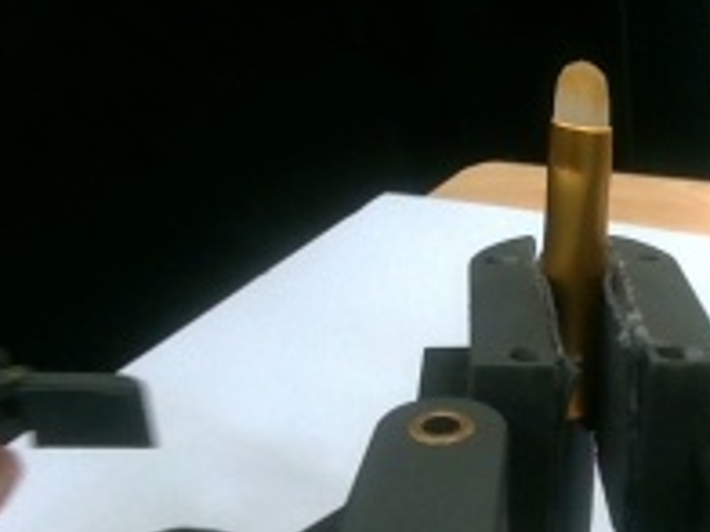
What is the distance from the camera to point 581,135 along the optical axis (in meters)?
0.098

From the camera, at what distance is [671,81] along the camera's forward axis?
4.552 feet

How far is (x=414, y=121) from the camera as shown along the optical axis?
155.6cm

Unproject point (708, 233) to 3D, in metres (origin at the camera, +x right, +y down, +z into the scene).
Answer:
(0.220, -0.022, 0.465)

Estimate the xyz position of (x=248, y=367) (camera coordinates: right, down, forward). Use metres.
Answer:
(-0.059, 0.059, 0.472)

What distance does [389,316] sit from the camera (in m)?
0.469

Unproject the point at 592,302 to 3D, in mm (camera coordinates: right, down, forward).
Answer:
(31, 5, 101)

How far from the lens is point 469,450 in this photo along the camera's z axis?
70mm

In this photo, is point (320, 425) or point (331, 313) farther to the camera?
point (331, 313)

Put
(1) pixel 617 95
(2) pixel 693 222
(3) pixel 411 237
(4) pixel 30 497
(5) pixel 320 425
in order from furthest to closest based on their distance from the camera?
(1) pixel 617 95, (3) pixel 411 237, (2) pixel 693 222, (4) pixel 30 497, (5) pixel 320 425

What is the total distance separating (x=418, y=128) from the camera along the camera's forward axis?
1.571 metres

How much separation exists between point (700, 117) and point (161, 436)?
1286mm

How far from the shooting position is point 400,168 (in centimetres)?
154.7

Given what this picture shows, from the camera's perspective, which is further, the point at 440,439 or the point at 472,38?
the point at 472,38

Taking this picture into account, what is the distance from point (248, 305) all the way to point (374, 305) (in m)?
0.097

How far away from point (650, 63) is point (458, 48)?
14.12 inches

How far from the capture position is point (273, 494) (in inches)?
14.54

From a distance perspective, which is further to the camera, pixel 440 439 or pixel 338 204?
pixel 338 204

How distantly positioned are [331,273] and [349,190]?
3.066 feet

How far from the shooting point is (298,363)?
459 mm

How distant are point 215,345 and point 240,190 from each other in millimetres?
813

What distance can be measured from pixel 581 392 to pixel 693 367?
0.091 feet

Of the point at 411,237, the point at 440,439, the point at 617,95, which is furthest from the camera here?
the point at 617,95
